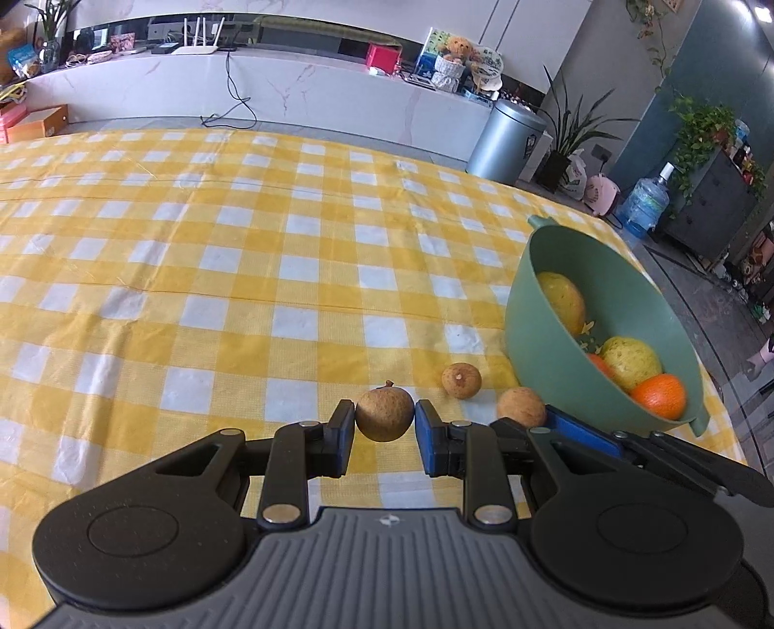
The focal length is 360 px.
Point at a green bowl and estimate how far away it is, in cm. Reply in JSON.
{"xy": [624, 304], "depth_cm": 30.9}
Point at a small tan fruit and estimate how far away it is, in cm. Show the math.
Location: (385, 409)
Endpoints: (372, 390), (398, 437)
Apparent span = √((398 − 372)² + (437 − 390)²) = 54 px
Real span ≈ 2.2 cm
Distance from the camera = focal length × real span ÷ apparent span = 360 × 2.2 ÷ 54 = 14.7 cm
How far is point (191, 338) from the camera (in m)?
0.20
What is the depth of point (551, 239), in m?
0.28
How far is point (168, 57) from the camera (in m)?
1.00
